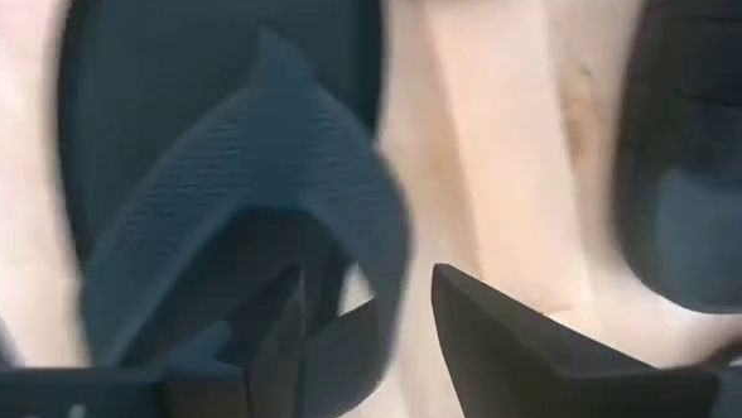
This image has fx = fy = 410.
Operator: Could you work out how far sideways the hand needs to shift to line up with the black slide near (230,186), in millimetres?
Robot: 42 to the left
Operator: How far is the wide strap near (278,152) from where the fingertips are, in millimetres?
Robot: 46
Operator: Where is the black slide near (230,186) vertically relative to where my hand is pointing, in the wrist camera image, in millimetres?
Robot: 18 up
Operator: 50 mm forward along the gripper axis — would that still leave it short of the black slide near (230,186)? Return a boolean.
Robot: false
